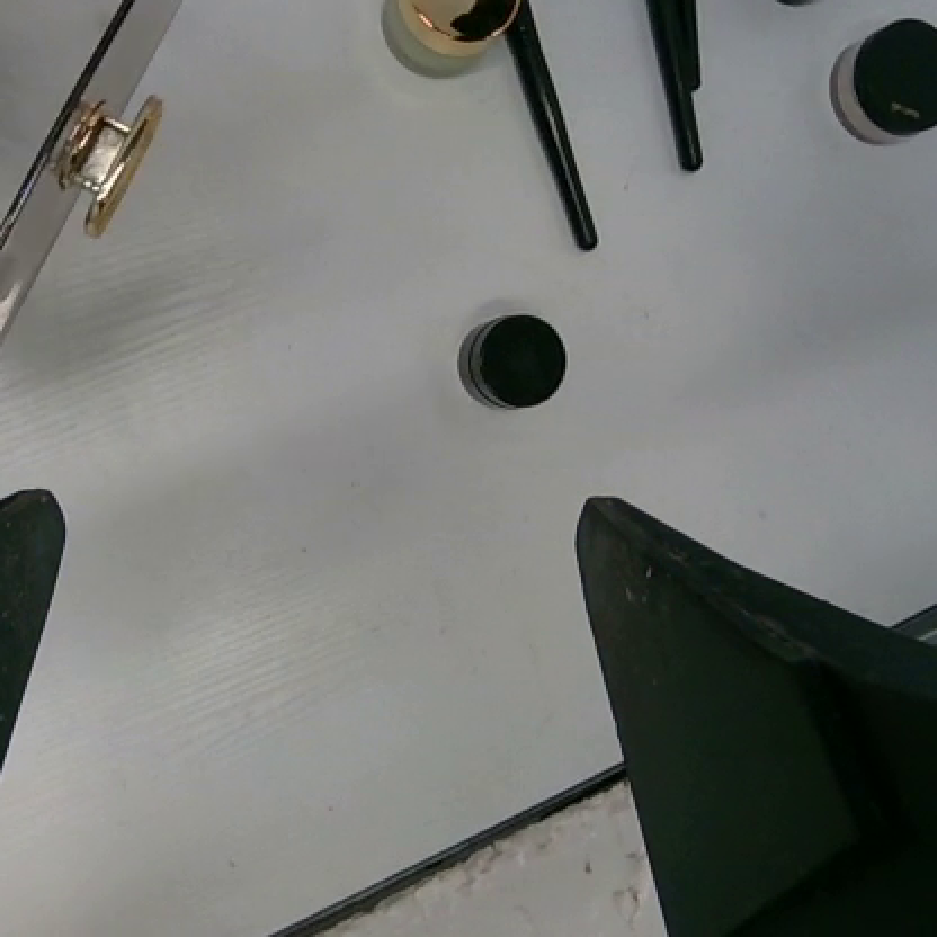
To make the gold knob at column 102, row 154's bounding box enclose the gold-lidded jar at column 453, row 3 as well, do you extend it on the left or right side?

Right.

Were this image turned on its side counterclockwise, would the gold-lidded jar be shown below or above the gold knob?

Above.

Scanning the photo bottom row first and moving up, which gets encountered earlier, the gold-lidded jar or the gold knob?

The gold knob.

